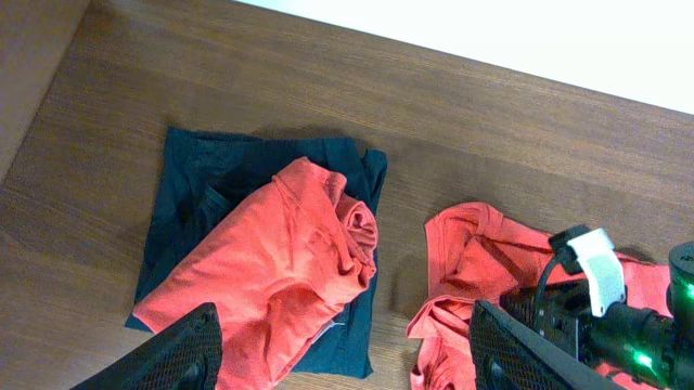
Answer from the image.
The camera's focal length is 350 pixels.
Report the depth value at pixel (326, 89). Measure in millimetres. 510
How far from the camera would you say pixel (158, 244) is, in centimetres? 44.1
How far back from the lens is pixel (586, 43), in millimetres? 452
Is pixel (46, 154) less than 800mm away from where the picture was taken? Yep.
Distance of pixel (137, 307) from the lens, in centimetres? 34.6
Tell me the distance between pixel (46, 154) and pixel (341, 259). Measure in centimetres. 43.6
